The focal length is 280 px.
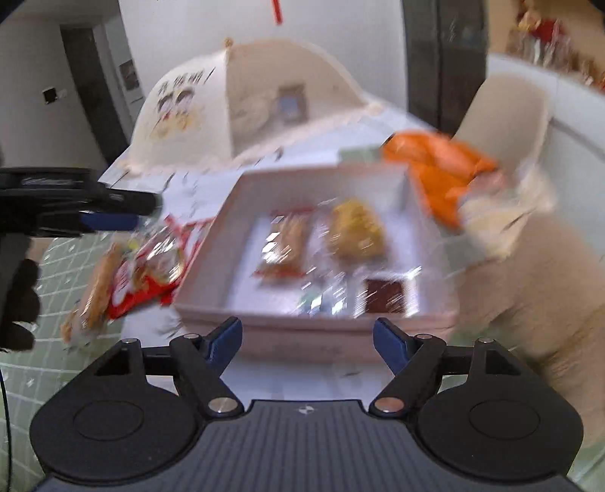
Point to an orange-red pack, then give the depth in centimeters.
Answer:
(286,246), 28.9 centimeters

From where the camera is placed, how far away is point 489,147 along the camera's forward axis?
0.812m

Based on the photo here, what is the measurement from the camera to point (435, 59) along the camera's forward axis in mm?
1223

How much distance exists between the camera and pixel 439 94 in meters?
1.347

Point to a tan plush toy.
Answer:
[529,288]

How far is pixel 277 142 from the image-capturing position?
0.534m

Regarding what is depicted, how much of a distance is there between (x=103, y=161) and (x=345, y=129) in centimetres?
313.7

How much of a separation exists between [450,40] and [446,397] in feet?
5.563

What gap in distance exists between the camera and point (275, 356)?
21.8 cm

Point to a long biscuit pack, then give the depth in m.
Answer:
[95,288], 0.278 m

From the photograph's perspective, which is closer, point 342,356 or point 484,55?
point 342,356

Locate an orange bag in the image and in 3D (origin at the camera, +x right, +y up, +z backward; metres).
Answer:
(439,170), at (0.153, 0.099, -0.290)

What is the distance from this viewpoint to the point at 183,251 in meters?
0.325

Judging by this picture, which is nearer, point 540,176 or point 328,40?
point 540,176

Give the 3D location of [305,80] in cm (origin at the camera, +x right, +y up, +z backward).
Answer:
(-0.4, 42.9, -59.1)

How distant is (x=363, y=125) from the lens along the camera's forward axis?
576 mm

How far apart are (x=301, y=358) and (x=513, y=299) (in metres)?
0.165

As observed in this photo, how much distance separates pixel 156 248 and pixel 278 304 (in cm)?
18.4

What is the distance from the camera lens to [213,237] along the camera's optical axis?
0.870 feet

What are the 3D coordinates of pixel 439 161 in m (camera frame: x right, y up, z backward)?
(0.155, 0.111, -0.291)

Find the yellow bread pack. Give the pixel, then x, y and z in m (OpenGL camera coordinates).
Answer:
[356,231], at (0.049, 0.024, -0.275)

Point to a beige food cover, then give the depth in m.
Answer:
(242,102), 0.569 m
